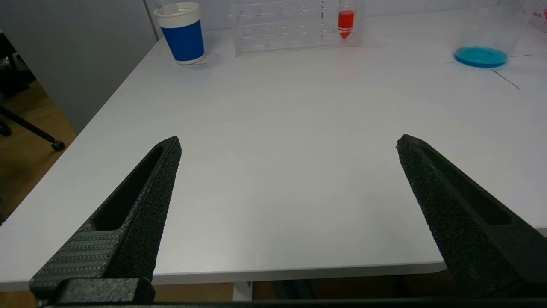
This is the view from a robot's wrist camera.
Point column 414, row 200 further away than point column 121, row 112? Answer: nope
Determine whether point column 319, row 204 is positioned farther from the camera than point column 475, row 272. Answer: yep
In this image, is point column 354, row 81 over 9.2 inches away from the camera? Answer: yep
